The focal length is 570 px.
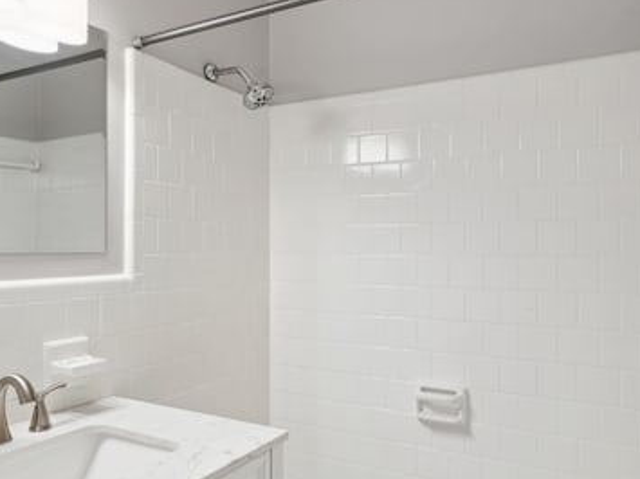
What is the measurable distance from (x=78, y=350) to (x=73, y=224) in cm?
34

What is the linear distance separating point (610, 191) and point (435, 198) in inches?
21.1

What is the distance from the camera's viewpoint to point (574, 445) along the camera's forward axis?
1.84 m

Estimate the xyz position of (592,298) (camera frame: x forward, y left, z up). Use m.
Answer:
(1.81, -0.84, -0.18)

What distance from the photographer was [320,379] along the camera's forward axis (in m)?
2.24

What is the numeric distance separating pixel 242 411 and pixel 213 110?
3.74 feet

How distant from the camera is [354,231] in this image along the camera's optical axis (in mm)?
2171

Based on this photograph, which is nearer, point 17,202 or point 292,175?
point 17,202

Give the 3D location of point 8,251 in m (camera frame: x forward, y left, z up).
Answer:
(1.32, 0.75, -0.03)

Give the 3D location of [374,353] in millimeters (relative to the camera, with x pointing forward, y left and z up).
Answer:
(2133, -199, -430)

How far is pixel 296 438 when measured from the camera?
7.48 ft

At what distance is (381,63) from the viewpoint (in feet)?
7.05

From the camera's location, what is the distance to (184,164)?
1.88 meters

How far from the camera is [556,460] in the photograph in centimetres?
186

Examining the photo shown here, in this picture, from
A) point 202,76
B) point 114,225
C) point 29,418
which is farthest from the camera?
point 202,76

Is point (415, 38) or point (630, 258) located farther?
point (415, 38)

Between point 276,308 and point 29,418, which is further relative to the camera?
point 276,308

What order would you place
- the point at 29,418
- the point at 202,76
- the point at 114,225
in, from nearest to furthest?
the point at 29,418
the point at 114,225
the point at 202,76

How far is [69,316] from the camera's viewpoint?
1.44m

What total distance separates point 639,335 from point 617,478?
45 centimetres

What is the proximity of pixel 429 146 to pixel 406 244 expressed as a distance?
36 centimetres

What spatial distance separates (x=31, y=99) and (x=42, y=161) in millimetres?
153

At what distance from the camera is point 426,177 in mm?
2041
